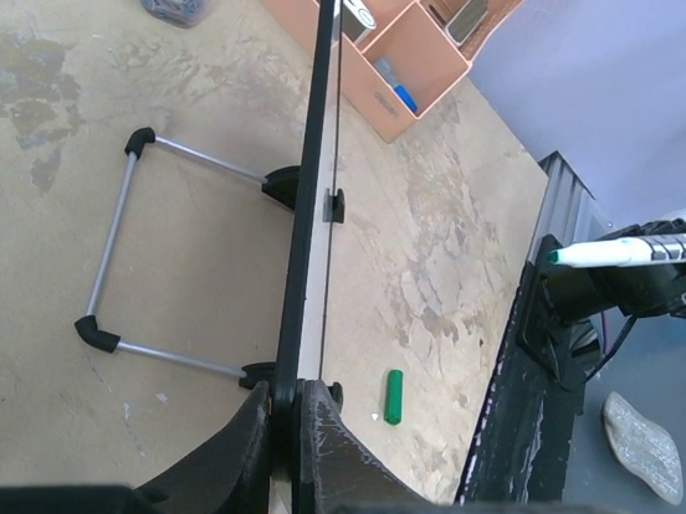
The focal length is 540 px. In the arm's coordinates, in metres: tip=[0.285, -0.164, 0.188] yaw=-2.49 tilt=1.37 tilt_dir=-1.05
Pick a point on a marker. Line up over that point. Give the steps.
Marker: pixel (671, 248)
Where the gripper would land: (116, 485)
Offset right in the image ~ 0.114 m
Offset up in the image ~ 0.057 m
Image right, in the arm's axes = (cos(yaw), sin(yaw)) = (cos(-2.49), sin(-2.49)) = (-0.795, -0.606)
Image up, in the arm's axes = (-sin(yaw), cos(yaw)) = (0.606, -0.795)
Move = offset right * image right + offset up * image up = 0.114 * (-0.795, -0.606) + 0.057 * (0.606, -0.795) = (-0.056, -0.114) m
Target = tip + move = (0.285, -0.164) + (-0.056, -0.114) = (0.229, -0.278) m
Length of the move = sqrt((-0.056)**2 + (-0.114)**2) = 0.127 m
Lined up before the move (within 0.02 m)? 0.127 >= 0.02, so no
